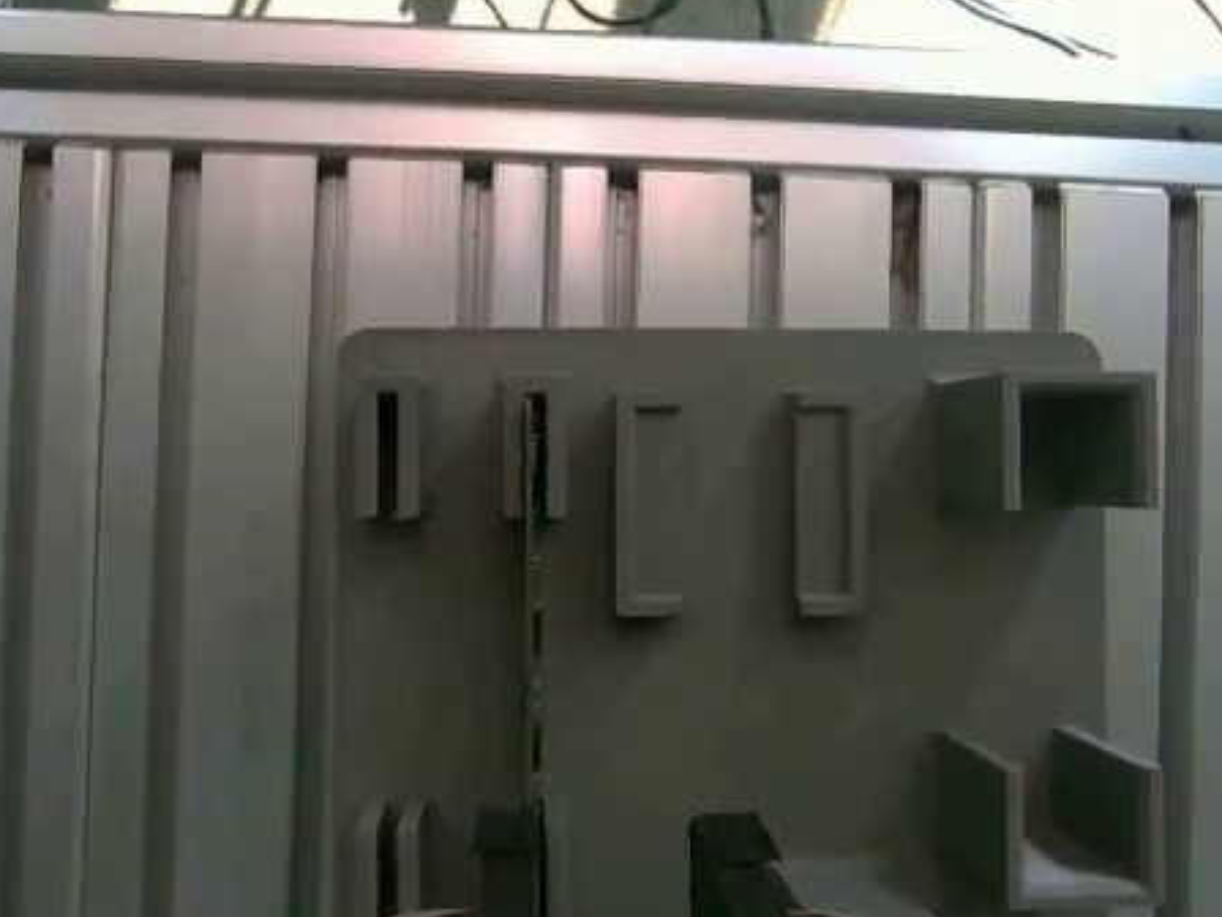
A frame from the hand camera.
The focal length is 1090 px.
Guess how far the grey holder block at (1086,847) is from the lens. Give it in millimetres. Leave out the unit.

271

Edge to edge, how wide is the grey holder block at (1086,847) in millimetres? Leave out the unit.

54

